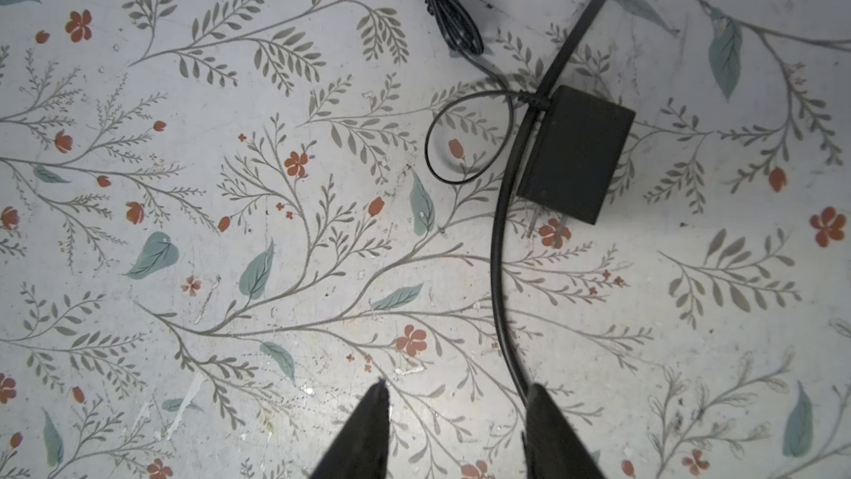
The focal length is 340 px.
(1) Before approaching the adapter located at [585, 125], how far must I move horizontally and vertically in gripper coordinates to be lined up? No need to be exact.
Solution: The sideways and vertical offset from the gripper's axis to the adapter located at [585, 125] is 0.06 m to the right and 0.05 m up.
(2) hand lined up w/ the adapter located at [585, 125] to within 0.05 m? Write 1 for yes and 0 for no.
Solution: 0
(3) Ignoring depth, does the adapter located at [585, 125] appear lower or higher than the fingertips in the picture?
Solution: In the picture, the adapter located at [585, 125] appears higher than the fingertips.
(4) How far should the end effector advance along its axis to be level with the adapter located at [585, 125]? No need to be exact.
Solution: Along the tool axis, the adapter located at [585, 125] sits beyond the tool tip by 0.08 m.
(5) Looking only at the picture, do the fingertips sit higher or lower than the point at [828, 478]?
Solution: The fingertips are higher in the picture.
